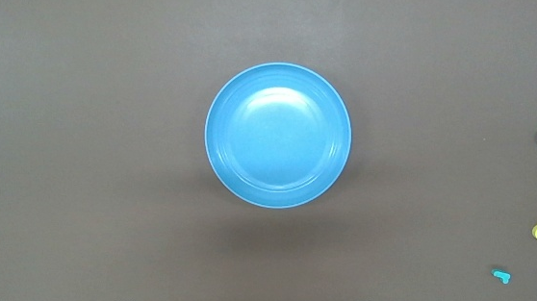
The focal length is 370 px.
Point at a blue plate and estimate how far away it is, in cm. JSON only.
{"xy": [278, 136], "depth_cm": 52.3}
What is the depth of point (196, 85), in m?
0.52
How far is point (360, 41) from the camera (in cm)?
50.0
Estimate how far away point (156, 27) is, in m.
0.50
